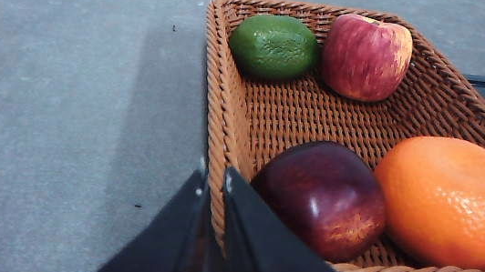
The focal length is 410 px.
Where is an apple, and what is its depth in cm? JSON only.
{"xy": [366, 52], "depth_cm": 32.9}
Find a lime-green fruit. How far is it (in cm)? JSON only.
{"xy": [273, 47], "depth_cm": 34.5}
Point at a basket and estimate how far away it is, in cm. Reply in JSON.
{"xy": [257, 118], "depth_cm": 33.0}
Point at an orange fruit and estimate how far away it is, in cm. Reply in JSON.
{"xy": [439, 182], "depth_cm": 21.0}
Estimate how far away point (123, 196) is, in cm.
26.1
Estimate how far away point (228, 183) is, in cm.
11.4
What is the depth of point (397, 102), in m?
0.359
